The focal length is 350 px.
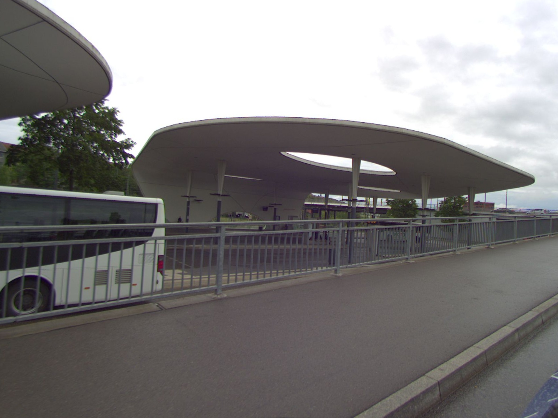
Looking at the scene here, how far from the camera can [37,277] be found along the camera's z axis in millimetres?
8810

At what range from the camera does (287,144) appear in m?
20.5

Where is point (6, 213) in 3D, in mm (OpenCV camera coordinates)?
(-6257, 92, 8072)

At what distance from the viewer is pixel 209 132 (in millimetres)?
20507

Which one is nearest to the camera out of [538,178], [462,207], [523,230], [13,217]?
[13,217]

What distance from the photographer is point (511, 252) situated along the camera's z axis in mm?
9572

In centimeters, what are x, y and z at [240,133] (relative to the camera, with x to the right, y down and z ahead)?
(-222, -419, 1982)

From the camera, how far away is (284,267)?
1822 centimetres

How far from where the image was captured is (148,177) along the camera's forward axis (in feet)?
146

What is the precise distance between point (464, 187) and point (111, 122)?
34.3m

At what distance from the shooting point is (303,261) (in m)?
22.0

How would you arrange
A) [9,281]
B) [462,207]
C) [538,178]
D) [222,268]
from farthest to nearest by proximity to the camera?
1. [462,207]
2. [538,178]
3. [222,268]
4. [9,281]

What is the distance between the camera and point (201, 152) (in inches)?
987

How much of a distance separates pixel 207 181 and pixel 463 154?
114 feet

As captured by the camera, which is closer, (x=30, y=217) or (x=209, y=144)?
(x=30, y=217)

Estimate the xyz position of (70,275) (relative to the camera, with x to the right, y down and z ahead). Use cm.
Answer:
(-527, 160, 885)

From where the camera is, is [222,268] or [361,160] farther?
[361,160]

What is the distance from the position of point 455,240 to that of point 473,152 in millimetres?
15498

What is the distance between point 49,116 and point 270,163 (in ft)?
51.9

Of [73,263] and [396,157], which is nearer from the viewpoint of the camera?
[73,263]

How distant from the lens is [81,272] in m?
9.02

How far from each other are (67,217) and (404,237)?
826cm

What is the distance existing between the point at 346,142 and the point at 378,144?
1883 millimetres
